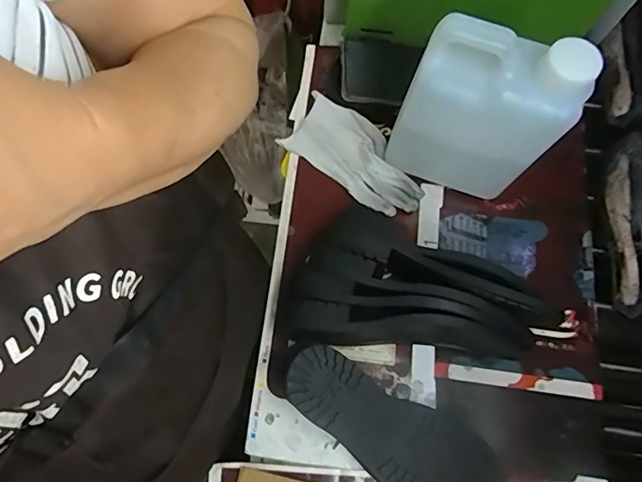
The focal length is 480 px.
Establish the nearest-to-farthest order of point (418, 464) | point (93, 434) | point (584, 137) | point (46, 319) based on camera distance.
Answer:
point (46, 319) < point (93, 434) < point (418, 464) < point (584, 137)

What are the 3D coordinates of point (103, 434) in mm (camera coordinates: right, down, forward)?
(-131, 116, 282)

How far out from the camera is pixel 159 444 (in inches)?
12.64

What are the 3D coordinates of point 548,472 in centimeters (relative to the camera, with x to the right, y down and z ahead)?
(20.9, 21.4, 46.3)

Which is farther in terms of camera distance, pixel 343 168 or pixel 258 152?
pixel 258 152

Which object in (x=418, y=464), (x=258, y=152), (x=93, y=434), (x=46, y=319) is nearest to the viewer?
(x=46, y=319)

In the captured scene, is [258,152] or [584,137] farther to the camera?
[258,152]

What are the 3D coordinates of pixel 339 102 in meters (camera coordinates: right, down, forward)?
(0.020, -0.155, 0.542)

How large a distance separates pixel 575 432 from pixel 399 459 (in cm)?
18.0

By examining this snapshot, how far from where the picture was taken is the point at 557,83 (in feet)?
1.223

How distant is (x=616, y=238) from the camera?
55.8 cm

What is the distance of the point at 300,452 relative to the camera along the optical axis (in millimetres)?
446

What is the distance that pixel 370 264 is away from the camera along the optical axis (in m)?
0.447

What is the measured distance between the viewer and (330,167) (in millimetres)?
537

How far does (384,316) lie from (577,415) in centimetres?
22.2

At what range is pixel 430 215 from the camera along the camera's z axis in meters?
0.533

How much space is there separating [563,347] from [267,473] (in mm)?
315

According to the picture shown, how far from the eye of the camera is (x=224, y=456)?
44.0 centimetres

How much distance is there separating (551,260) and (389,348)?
0.678 feet

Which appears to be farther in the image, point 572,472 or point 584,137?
point 584,137

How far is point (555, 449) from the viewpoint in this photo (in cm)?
47.3

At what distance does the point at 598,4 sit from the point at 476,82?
168 millimetres

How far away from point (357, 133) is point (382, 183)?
64mm
